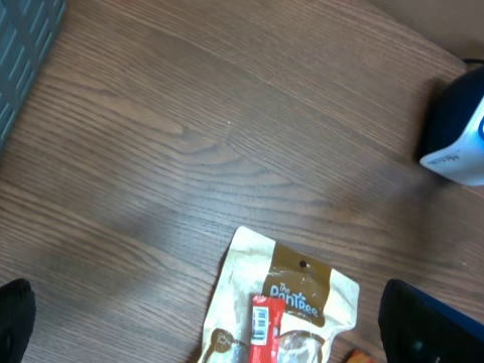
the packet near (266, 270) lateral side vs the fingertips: right
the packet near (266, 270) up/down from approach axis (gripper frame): 0.149 m down
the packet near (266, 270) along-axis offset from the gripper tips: 0.182 m
